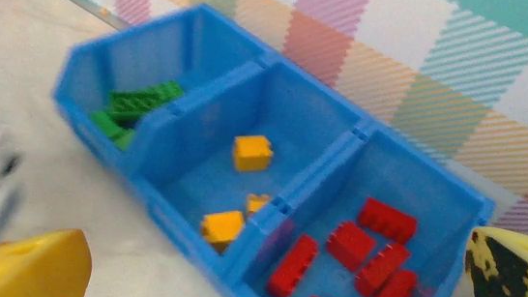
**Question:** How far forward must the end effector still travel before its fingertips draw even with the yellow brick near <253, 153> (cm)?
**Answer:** 33.5 cm forward.

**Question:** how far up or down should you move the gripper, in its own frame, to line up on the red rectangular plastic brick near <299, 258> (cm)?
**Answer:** The gripper should go 24.1 cm down.

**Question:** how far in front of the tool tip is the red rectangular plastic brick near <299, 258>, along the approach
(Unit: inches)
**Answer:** Something like 8.4 in.

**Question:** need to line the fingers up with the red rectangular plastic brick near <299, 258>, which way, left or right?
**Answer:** Right, as far as I can tell.

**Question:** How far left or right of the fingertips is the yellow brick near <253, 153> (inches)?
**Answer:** Close to 1.0 in to the left.

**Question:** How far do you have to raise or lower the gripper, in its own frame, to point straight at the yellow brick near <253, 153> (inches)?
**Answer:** It's 7.6 in down.

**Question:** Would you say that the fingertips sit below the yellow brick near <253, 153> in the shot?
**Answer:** Yes.

